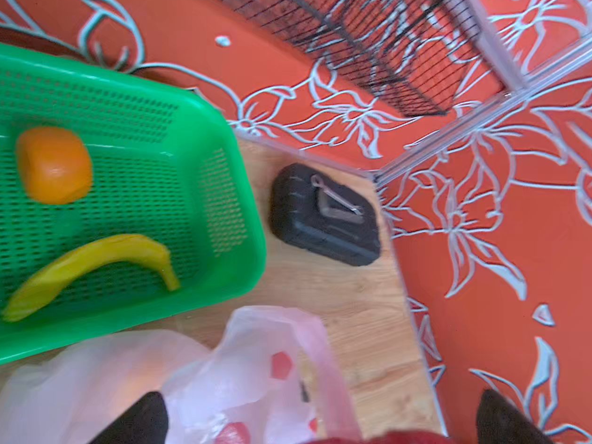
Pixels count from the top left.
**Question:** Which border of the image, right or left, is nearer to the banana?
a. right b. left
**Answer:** b.

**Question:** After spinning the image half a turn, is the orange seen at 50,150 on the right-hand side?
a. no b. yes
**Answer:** b.

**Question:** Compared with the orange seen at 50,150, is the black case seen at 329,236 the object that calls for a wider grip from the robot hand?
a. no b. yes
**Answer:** b.

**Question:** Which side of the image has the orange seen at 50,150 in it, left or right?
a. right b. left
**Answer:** b.

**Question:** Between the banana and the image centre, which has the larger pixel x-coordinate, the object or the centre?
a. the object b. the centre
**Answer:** b.

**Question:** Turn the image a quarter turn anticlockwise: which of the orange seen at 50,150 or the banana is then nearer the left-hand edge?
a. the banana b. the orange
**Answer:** b.

